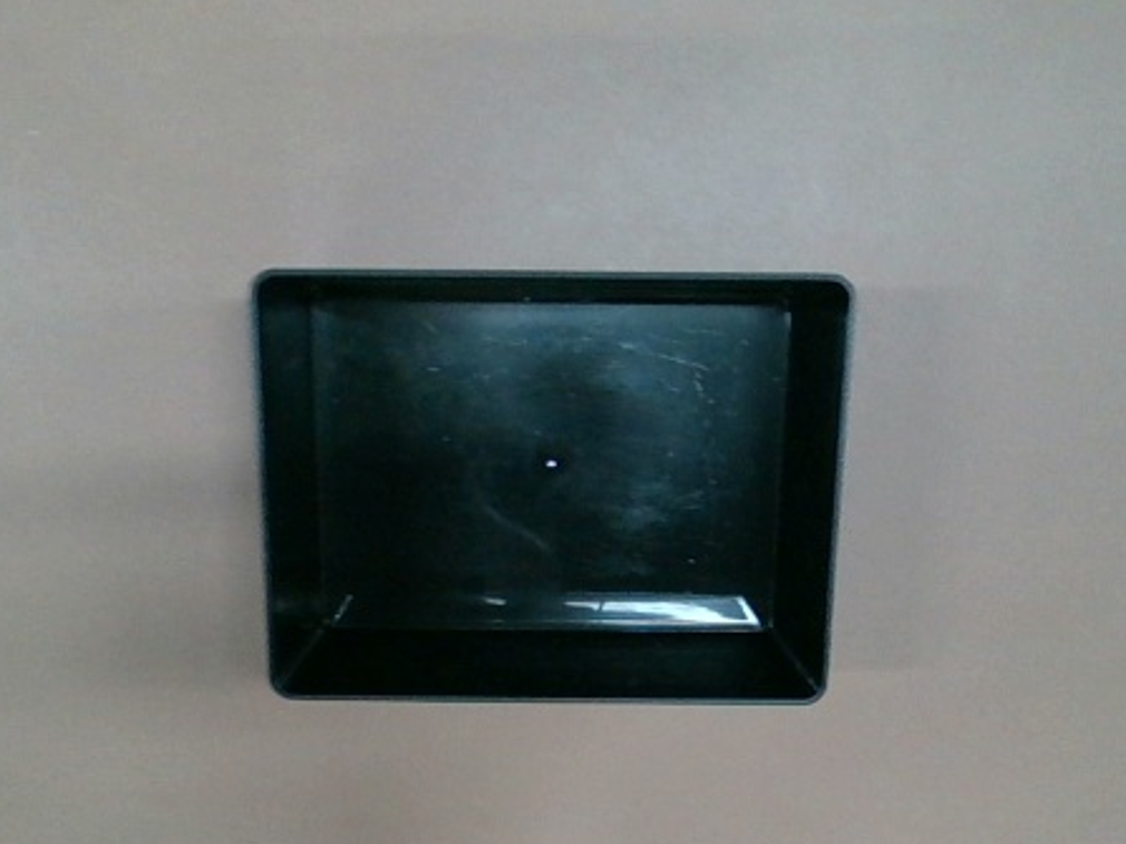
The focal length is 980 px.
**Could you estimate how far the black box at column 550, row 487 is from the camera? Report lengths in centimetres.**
The black box at column 550, row 487 sits about 63.8 centimetres away.

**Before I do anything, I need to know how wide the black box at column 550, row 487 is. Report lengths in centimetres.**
32.9 centimetres

